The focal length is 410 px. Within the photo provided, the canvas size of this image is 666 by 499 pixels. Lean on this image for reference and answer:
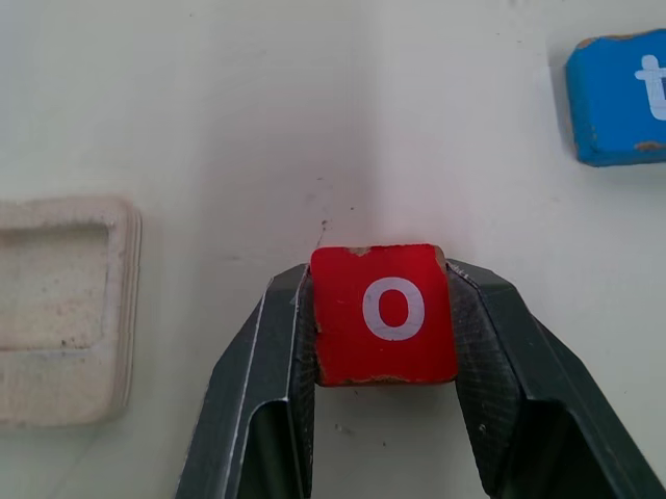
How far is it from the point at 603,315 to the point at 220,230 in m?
0.099

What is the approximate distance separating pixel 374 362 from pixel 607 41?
0.101 metres

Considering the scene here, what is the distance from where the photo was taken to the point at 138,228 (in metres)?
0.111

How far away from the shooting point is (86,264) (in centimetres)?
11.0

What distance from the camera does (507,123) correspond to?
10.9 centimetres

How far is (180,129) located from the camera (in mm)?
121

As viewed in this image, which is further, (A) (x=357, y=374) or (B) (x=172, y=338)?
(B) (x=172, y=338)

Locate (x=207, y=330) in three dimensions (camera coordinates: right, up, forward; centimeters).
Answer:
(-3.1, -2.1, 10.6)

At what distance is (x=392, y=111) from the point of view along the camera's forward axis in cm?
11.4

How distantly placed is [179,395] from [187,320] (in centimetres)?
1.9

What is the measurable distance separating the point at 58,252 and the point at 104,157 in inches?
1.20

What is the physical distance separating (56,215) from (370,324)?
3.57 inches

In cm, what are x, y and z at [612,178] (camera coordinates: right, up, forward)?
(7.2, 1.8, 10.2)

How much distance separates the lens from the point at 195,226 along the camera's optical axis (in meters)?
0.113

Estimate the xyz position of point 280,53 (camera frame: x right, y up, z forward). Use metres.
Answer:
(-0.014, 0.059, 0.122)

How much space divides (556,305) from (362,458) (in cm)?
5.9

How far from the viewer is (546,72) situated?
11.1 cm

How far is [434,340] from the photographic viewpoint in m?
0.087

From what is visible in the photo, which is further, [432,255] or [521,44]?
[521,44]

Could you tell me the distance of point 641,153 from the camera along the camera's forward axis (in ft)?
0.322
